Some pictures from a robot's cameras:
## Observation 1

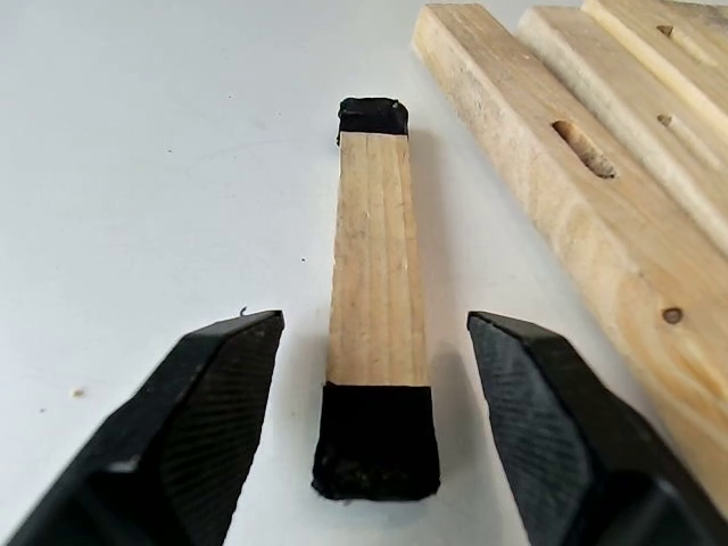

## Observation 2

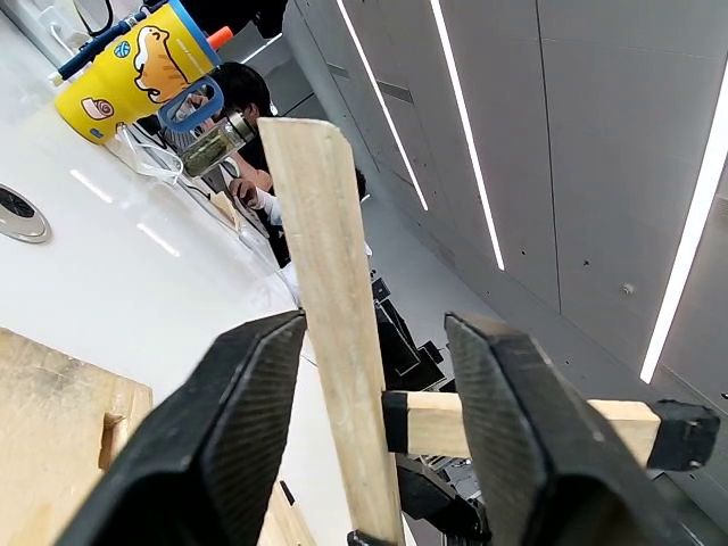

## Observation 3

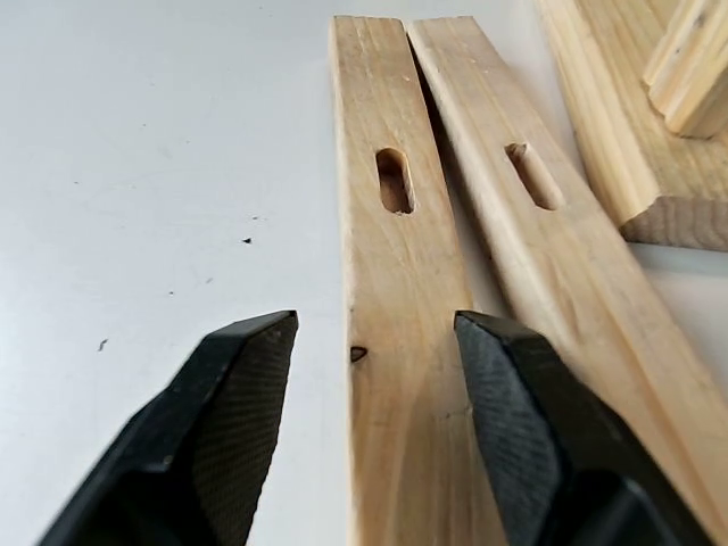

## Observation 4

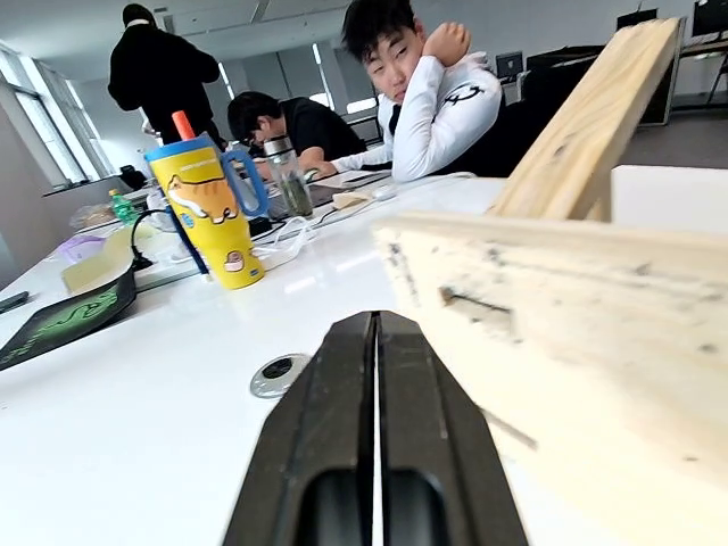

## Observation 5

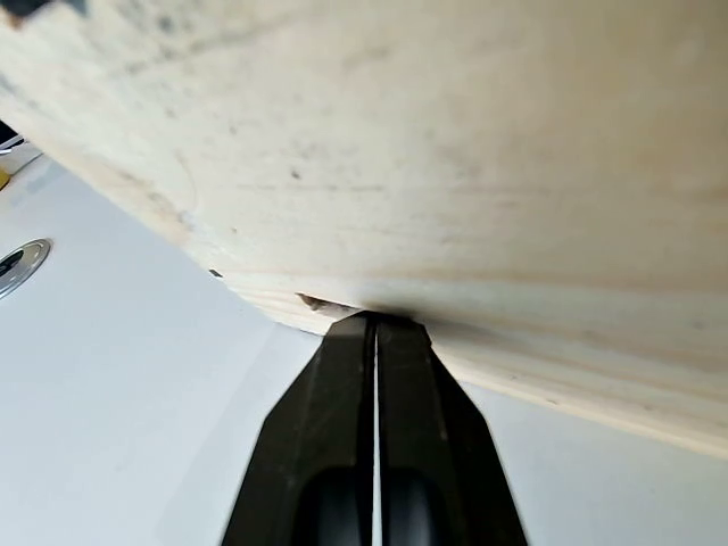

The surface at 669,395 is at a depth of 3 in.
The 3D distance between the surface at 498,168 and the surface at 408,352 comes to 2 in.
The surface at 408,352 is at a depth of 3 in.
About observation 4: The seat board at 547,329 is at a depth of 4 in.
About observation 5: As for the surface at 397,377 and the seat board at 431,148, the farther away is the surface at 397,377.
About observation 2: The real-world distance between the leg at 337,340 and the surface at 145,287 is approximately 13 in.
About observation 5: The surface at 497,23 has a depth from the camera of 1 in.
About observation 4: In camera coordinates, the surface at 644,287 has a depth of 3 in.
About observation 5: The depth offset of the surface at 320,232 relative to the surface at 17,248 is -8 in.
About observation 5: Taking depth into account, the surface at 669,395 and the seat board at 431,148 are 3 in apart.
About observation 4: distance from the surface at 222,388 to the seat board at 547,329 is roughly 11 in
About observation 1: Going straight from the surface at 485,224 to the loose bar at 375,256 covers 2 in.
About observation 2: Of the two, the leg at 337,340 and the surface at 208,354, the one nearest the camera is the surface at 208,354.
